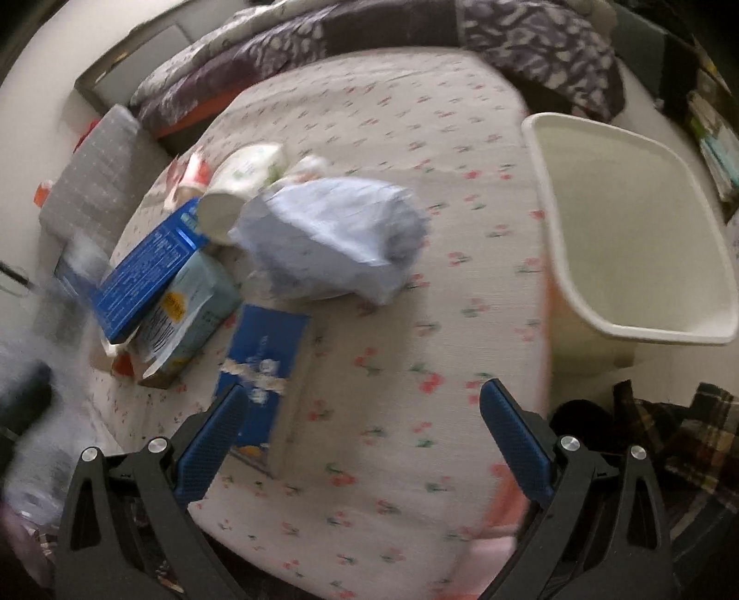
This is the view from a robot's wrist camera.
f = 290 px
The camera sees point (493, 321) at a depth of 15 centimeters.
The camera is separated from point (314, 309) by 19 centimeters.
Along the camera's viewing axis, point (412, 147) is 22 centimeters out.
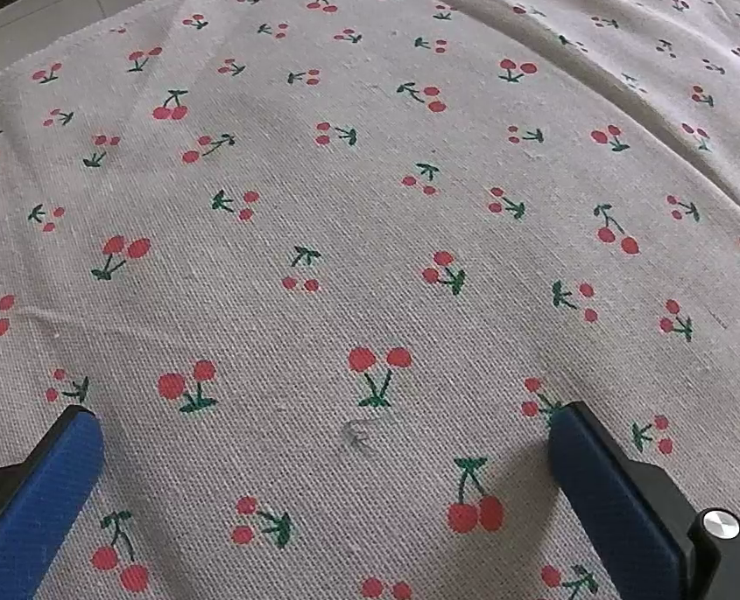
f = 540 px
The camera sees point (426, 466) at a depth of 11 centimeters.
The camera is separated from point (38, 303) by 13 centimeters.
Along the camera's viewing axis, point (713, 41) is 22 centimeters out.
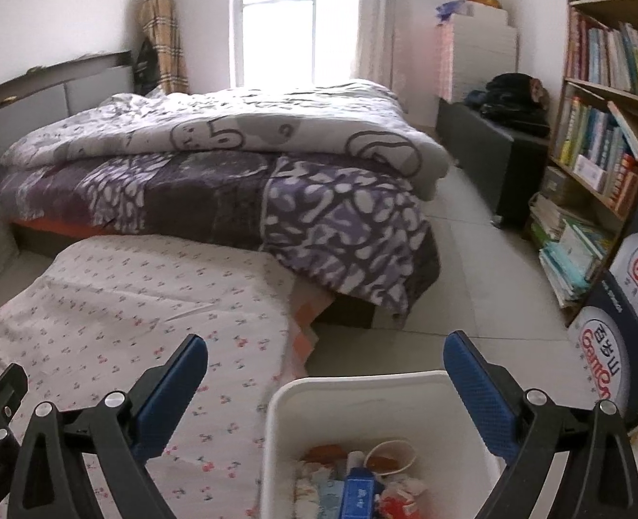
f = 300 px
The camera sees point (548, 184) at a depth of 79 centimeters.
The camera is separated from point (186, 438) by 23 centimeters.
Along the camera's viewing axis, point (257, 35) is 199 centimeters out.
